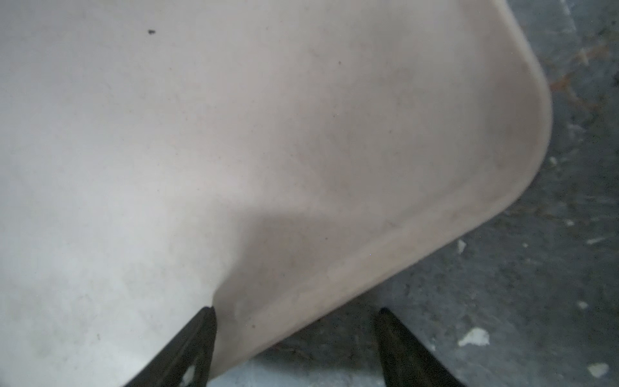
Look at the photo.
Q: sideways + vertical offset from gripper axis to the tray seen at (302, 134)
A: Right: 1 millimetre, up: 68 millimetres
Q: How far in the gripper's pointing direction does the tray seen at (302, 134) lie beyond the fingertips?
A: 30 millimetres
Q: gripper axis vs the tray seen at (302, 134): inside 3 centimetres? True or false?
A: False
